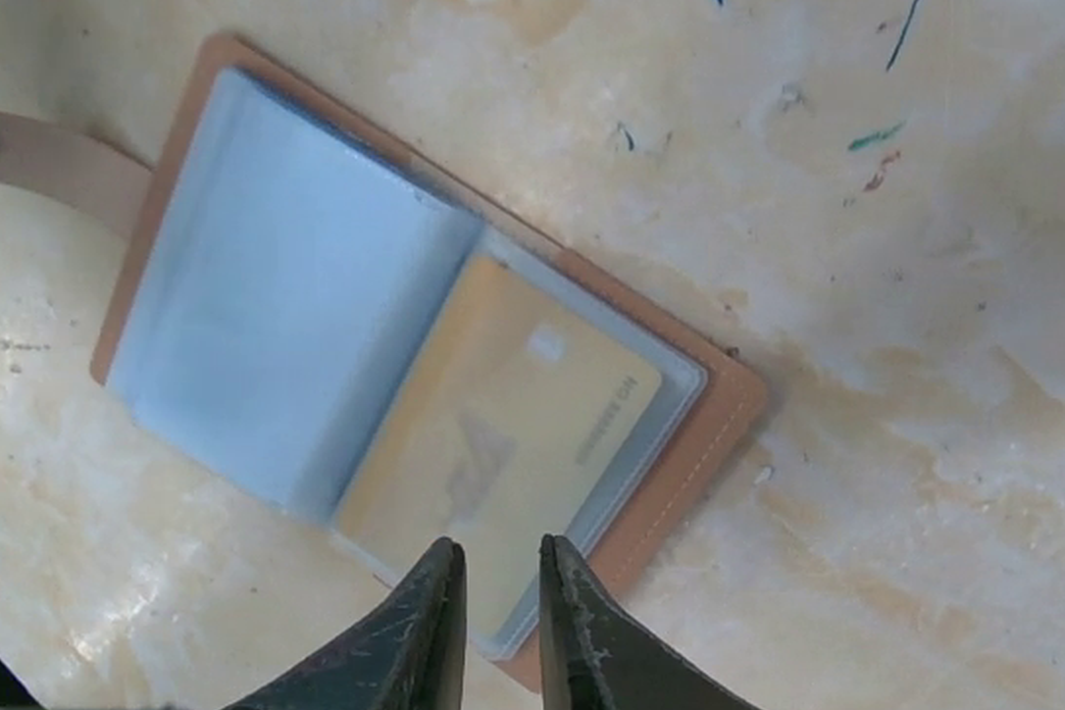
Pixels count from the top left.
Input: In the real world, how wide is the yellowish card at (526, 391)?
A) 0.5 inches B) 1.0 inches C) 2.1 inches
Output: C
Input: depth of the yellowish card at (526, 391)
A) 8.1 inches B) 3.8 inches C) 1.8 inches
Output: A
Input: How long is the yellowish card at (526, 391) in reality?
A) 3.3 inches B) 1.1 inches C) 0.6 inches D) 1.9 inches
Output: A
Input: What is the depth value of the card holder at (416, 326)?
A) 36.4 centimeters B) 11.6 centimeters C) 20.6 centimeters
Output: C
